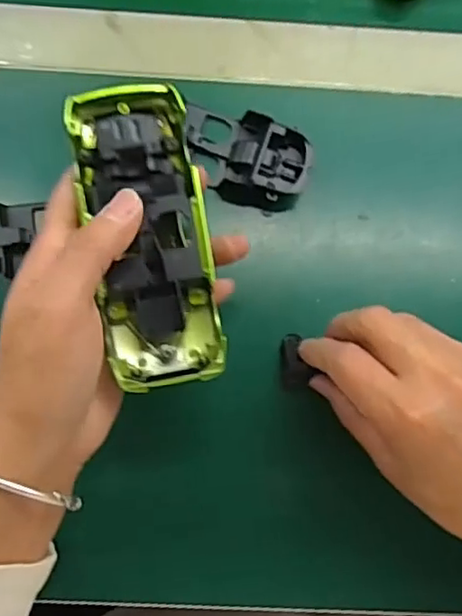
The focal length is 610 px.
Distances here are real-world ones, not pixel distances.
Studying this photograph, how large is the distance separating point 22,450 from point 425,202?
263mm

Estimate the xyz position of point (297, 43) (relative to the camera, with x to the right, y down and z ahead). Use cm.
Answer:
(4.0, -15.9, 38.2)

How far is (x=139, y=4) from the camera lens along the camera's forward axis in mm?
468

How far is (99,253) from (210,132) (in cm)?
14.8

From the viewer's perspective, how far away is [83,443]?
10.48 inches

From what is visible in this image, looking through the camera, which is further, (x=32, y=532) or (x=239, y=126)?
(x=239, y=126)

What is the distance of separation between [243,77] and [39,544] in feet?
0.938

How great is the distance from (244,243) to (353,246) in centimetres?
9.0

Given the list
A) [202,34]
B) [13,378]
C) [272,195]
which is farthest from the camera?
[202,34]

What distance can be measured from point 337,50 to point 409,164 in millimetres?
82

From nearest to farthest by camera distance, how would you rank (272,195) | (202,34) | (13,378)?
1. (13,378)
2. (272,195)
3. (202,34)

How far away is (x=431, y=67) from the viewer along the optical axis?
1.245 feet

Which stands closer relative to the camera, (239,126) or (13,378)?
(13,378)

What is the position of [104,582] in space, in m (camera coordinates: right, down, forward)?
(-0.075, 0.164, 0.351)

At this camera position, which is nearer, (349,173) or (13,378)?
(13,378)

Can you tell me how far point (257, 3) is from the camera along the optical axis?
472 millimetres

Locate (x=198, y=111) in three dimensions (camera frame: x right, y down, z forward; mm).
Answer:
(-19, -114, 365)

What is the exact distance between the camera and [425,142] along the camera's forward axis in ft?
1.225

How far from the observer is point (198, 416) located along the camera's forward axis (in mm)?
357

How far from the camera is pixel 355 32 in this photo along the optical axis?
1.248ft

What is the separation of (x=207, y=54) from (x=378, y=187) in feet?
0.430

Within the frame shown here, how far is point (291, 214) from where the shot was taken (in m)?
0.364

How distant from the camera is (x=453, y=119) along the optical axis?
375 millimetres
